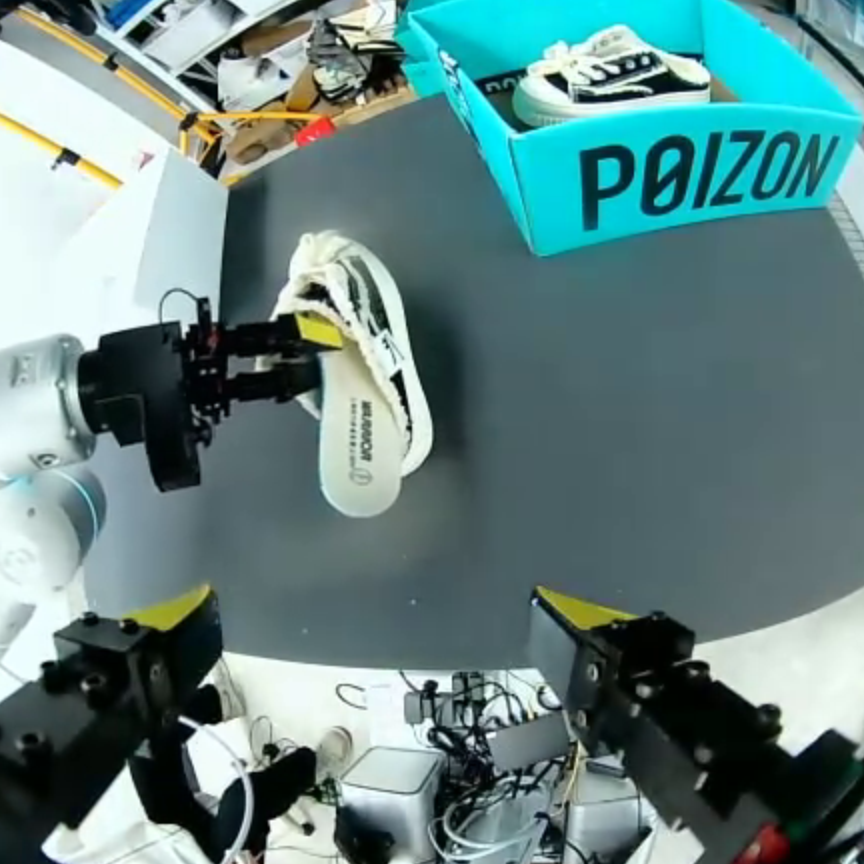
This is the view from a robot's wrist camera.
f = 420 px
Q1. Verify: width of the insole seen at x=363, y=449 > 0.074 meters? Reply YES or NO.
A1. NO

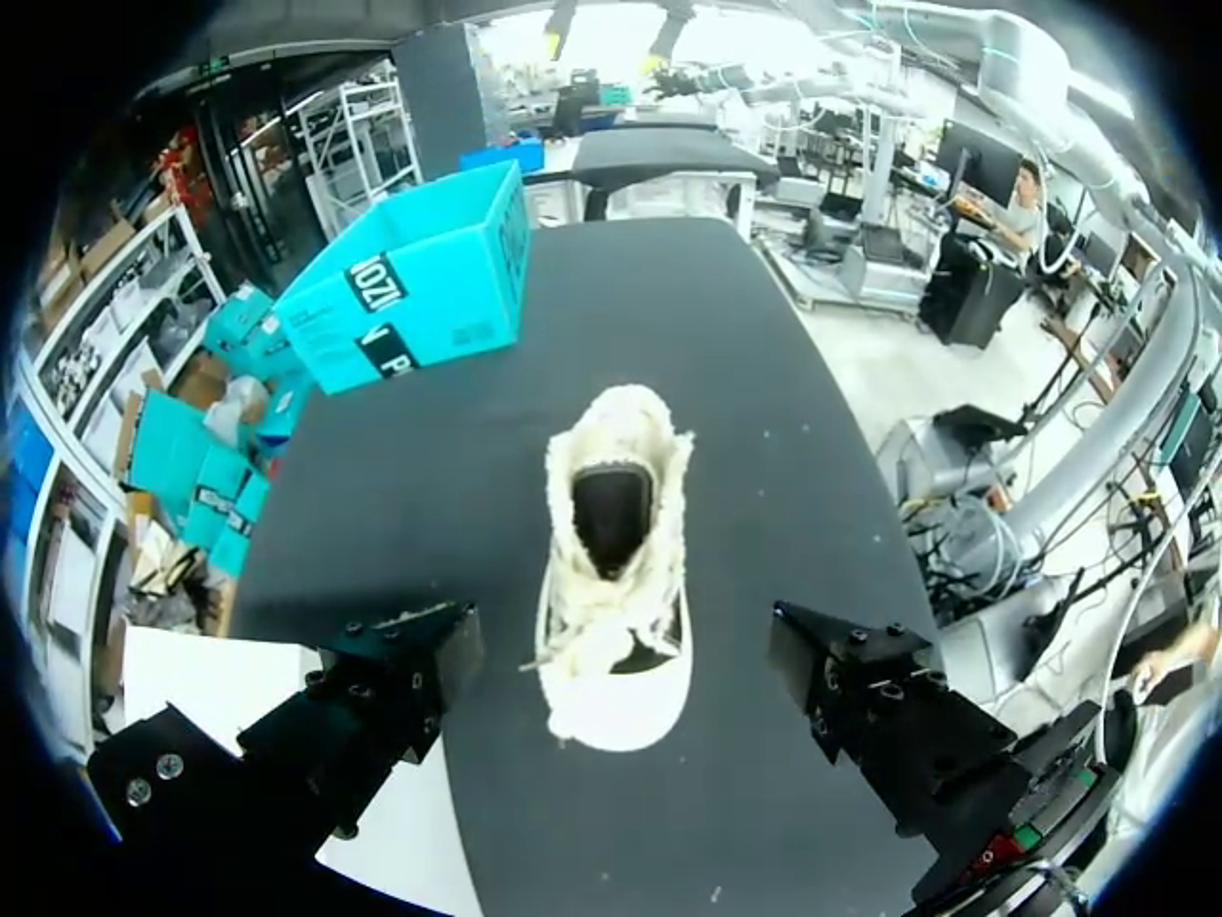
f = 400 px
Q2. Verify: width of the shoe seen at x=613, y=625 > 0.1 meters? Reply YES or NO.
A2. NO

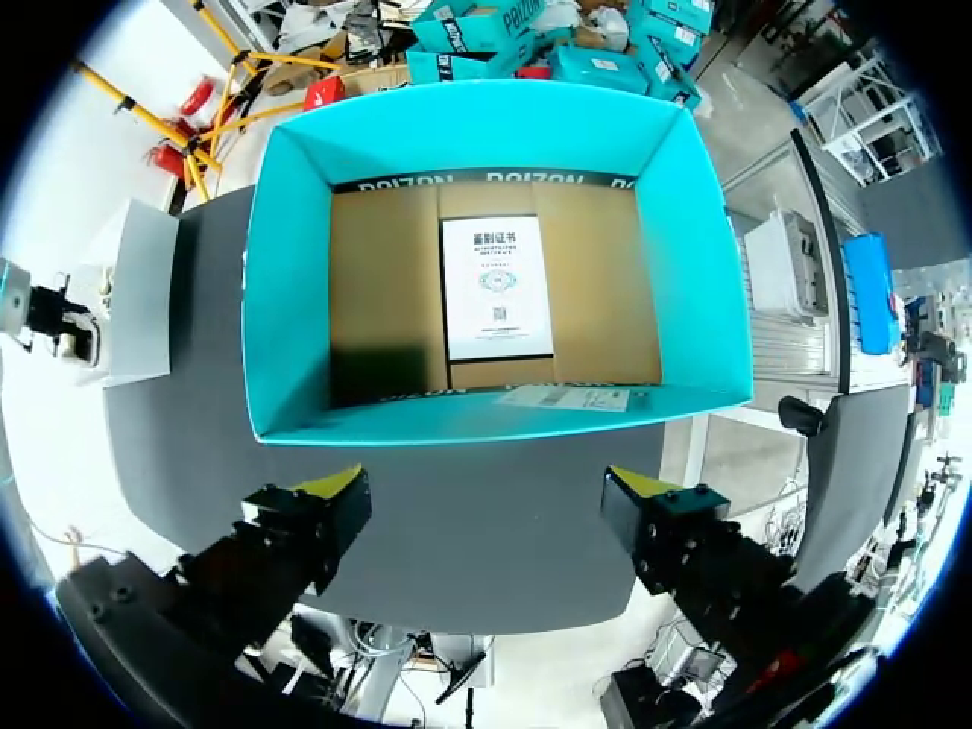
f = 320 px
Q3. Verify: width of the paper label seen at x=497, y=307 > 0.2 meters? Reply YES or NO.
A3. NO

